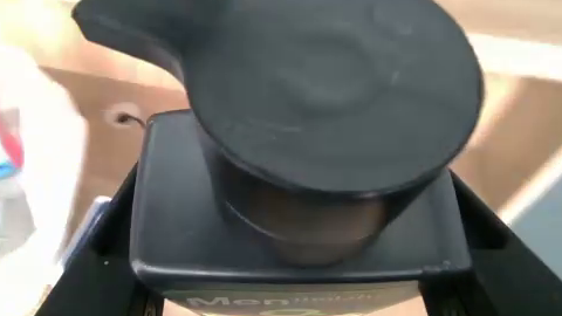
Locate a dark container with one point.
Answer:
[320,100]

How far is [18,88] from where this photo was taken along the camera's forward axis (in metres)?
0.498

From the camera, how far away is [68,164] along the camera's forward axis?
0.471m

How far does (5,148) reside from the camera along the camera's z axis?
0.483 m

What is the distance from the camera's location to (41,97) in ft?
1.656

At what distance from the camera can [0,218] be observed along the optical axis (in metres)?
0.456

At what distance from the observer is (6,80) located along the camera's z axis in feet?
1.609
